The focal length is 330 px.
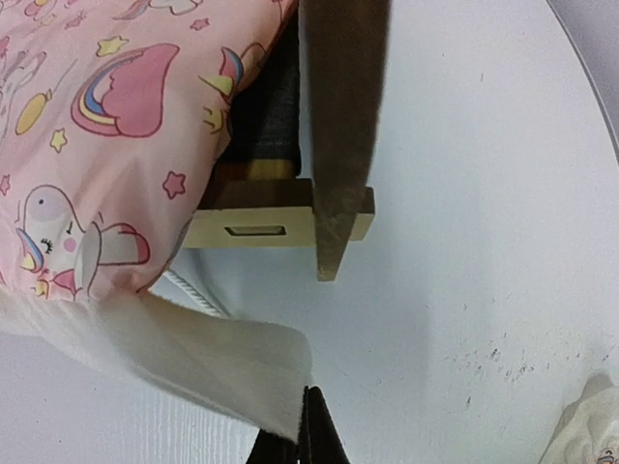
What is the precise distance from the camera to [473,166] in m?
0.204

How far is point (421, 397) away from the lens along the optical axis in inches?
6.66

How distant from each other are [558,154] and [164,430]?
34.5 cm

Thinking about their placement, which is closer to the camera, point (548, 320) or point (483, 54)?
point (548, 320)

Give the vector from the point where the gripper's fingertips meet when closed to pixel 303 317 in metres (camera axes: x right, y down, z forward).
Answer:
(0.001, -0.004, 0.092)

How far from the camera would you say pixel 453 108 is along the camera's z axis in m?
0.217

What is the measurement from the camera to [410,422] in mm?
166

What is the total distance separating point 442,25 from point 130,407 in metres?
0.389

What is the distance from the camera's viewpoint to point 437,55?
0.232 meters

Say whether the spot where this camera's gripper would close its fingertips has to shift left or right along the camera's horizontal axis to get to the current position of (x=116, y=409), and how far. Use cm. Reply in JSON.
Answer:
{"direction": "left", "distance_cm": 12.2}

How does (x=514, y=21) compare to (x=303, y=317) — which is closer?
(x=303, y=317)

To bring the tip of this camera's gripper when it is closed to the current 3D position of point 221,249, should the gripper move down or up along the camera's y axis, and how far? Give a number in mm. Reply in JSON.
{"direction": "up", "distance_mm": 42}

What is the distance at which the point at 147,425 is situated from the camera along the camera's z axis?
0.171m

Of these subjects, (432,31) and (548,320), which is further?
(432,31)

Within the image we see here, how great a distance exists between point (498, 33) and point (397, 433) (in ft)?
1.125

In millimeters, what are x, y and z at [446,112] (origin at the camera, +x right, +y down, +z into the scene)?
(105, -88, 217)

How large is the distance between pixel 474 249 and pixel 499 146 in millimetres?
84

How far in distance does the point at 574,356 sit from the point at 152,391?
0.928ft

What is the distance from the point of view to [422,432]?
0.536 feet

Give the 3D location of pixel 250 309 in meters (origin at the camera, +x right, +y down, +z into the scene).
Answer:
(-0.030, 0.045, 0.189)

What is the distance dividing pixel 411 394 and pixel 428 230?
10.0 cm

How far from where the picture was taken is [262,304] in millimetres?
189

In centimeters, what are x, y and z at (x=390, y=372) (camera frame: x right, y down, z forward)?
(5.0, 8.0, 17.5)

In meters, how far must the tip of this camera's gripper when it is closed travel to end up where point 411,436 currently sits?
0.117

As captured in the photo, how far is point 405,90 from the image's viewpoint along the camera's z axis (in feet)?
0.732
